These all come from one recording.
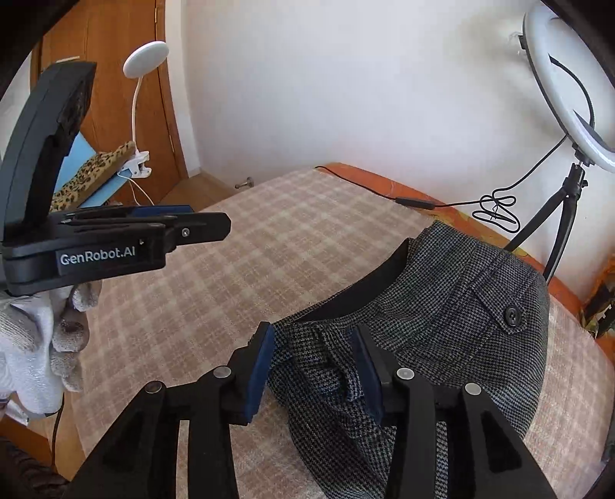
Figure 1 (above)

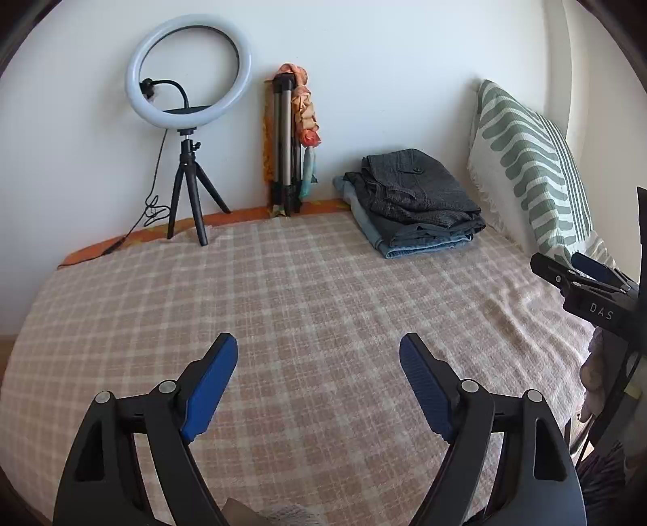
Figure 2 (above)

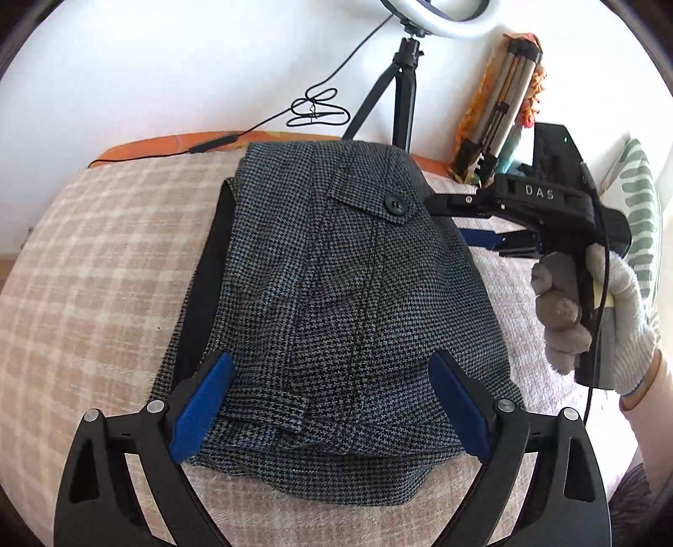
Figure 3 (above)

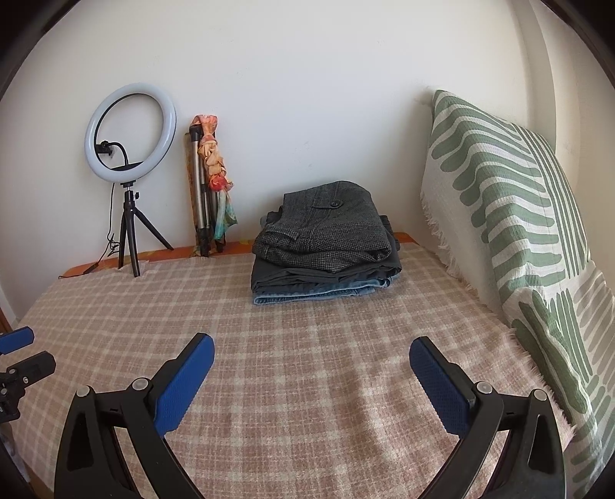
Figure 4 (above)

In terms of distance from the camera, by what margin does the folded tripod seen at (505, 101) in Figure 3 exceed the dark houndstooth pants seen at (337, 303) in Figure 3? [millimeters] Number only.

133

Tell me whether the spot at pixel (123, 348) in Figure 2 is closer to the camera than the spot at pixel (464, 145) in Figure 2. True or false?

True.

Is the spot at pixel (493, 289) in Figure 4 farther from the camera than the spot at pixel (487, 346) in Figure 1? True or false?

True.

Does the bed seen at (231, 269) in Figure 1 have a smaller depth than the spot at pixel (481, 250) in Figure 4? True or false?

True.

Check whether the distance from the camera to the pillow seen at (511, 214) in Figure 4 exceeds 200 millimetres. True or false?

True.

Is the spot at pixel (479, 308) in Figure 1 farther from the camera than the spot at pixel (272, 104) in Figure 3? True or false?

False.

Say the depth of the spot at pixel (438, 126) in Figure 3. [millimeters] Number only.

358

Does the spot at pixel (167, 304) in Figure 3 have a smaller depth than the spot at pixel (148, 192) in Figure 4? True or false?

True.

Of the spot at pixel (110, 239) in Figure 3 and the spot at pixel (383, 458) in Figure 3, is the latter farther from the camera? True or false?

False.

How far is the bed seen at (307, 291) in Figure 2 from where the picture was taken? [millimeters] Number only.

336

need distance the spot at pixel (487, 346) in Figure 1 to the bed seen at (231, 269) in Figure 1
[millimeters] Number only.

268

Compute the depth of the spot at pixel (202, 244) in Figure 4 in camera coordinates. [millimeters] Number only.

485

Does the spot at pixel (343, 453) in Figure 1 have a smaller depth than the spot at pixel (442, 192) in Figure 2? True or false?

True.

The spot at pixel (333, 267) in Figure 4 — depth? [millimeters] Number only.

351

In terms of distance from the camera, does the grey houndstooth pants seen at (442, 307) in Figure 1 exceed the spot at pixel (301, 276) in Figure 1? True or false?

False.

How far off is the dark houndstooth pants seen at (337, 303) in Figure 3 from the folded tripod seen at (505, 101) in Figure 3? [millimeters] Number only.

414

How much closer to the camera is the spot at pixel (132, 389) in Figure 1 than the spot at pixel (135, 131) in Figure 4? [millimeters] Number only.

236

